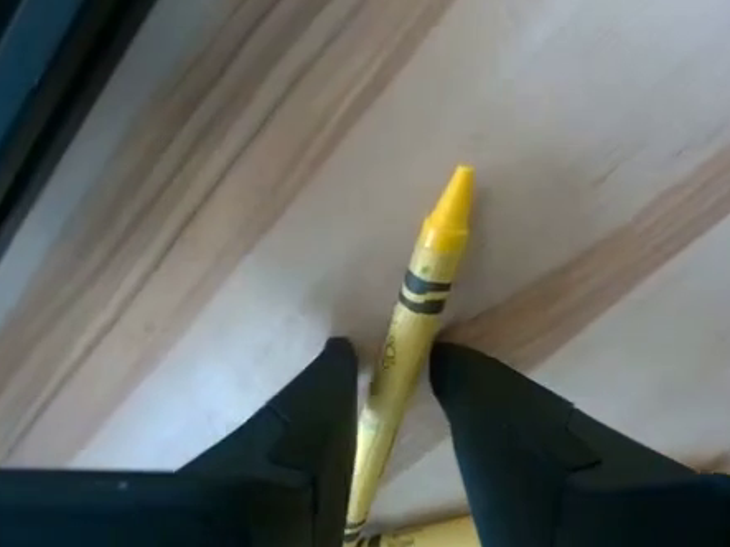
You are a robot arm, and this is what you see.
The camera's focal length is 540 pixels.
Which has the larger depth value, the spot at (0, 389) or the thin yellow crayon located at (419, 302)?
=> The spot at (0, 389).
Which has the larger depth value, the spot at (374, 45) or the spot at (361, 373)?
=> The spot at (361, 373).
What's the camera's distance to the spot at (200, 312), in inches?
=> 4.0 in.
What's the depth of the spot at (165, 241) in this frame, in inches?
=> 3.7 in.
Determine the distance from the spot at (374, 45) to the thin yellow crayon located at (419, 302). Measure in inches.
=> 1.6 in.
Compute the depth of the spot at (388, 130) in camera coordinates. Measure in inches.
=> 3.3 in.
